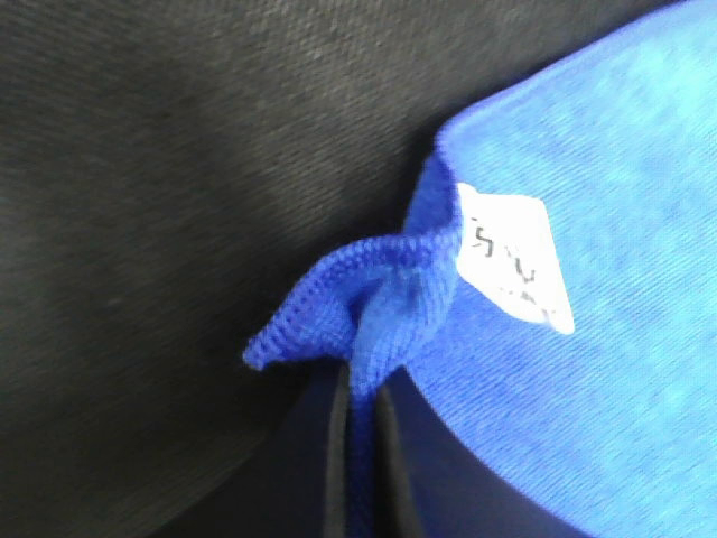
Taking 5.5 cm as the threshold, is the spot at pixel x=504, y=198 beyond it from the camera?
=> Yes
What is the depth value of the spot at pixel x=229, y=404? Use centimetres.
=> 11.6 cm
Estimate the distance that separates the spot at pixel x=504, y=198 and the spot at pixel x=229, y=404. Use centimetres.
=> 7.7 cm
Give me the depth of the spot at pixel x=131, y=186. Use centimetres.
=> 11.2 cm
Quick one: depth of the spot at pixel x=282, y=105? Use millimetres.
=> 121 mm
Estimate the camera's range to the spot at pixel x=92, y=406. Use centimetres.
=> 10.9 cm
